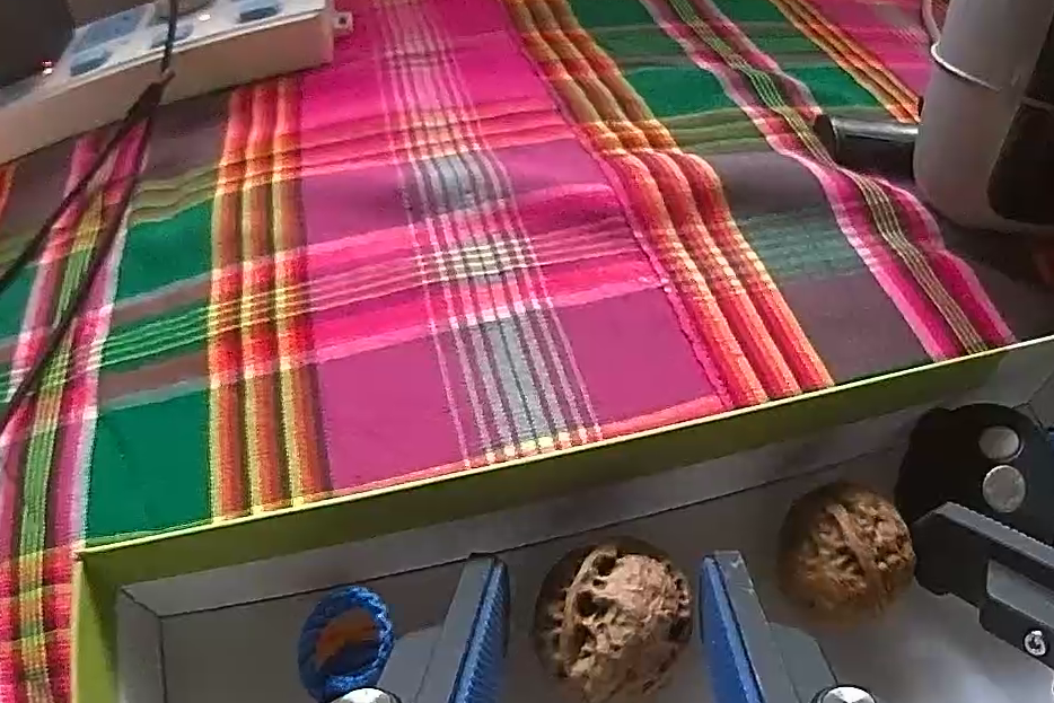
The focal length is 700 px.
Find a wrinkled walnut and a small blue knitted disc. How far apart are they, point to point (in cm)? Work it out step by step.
Wrinkled walnut: at (612, 623), depth ≈ 11.2 cm
Small blue knitted disc: at (344, 636), depth ≈ 11.4 cm
Difference across the image ≈ 4.8 cm
Depth difference = 11.4 - 11.2 = 0.2 cm
Distance = √(difference across the image² + depth difference²) = √(4.8² + 0.2²) = 4.8 cm
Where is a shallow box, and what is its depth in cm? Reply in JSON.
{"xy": [491, 493], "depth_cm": 12.2}
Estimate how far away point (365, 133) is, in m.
0.224
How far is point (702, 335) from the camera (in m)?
0.183
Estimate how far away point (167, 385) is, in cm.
15.9
